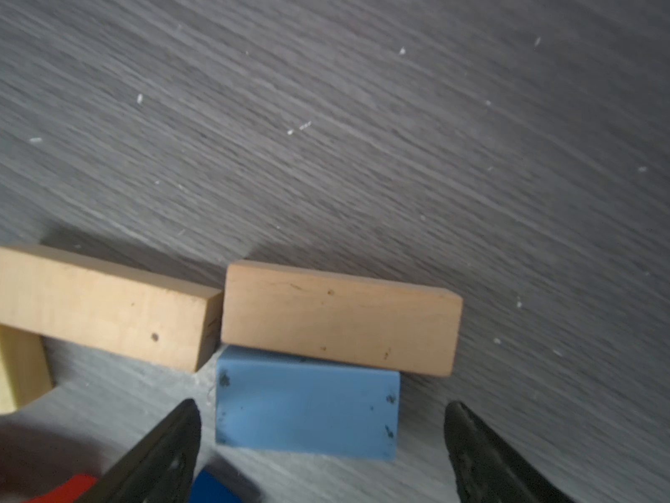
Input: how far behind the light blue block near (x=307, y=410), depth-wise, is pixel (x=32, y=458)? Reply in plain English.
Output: Depth-wise, pixel (x=32, y=458) exceeds the light blue block near (x=307, y=410) by 2.4 centimeters.
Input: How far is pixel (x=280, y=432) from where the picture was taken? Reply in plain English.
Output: The range from the camera to pixel (x=280, y=432) is 9.0 centimeters.
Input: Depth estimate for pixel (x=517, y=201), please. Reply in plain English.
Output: From the viewpoint of this photo, pixel (x=517, y=201) is 9.7 centimeters away.
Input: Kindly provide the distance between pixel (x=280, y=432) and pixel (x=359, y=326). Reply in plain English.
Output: Measured in 3D, the distance from pixel (x=280, y=432) to pixel (x=359, y=326) is 4.1 centimeters.
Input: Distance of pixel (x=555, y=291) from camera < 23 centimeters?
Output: Yes
